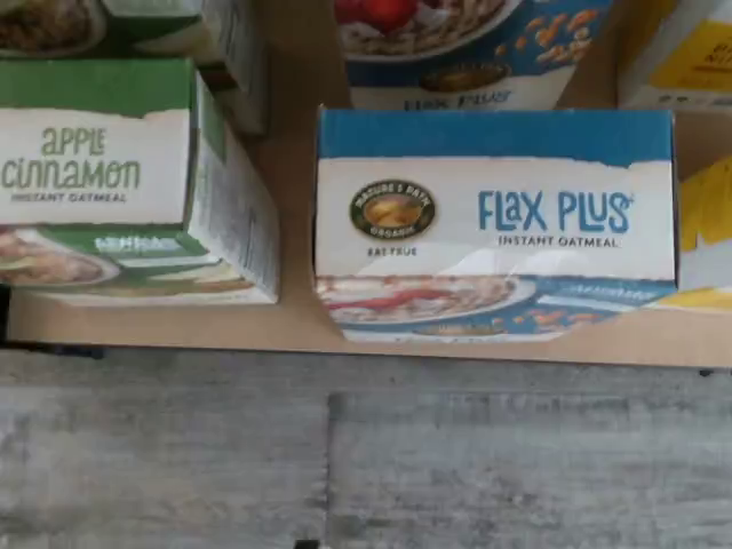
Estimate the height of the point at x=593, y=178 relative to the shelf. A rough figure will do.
20 cm

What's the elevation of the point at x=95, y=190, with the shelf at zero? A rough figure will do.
20 cm

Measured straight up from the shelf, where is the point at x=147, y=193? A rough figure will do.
20 cm

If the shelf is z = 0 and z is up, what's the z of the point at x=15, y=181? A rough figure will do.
20 cm

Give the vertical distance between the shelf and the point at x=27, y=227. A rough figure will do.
20 cm

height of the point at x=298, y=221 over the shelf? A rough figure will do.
0 cm

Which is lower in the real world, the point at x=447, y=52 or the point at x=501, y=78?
the point at x=501, y=78

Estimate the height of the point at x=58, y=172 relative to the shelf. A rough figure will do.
20 cm

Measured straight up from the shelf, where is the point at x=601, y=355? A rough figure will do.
0 cm

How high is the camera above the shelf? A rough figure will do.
44 cm

